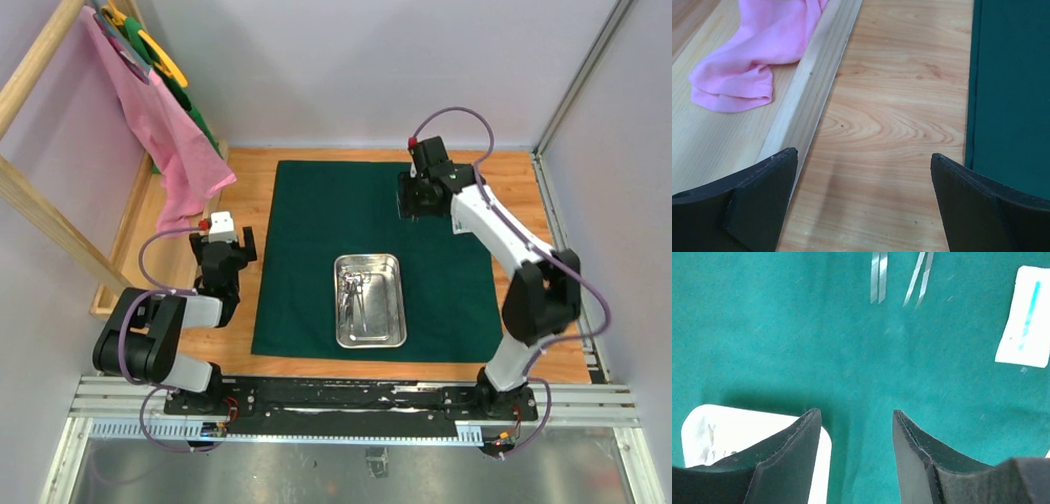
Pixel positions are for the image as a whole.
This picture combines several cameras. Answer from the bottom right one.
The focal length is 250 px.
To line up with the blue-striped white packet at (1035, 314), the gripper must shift right.
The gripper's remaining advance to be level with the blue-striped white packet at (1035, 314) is 13.6 centimeters.
